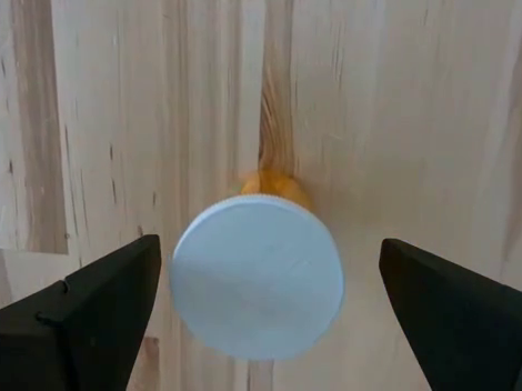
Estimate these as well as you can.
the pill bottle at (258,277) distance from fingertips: 2.0 centimeters.
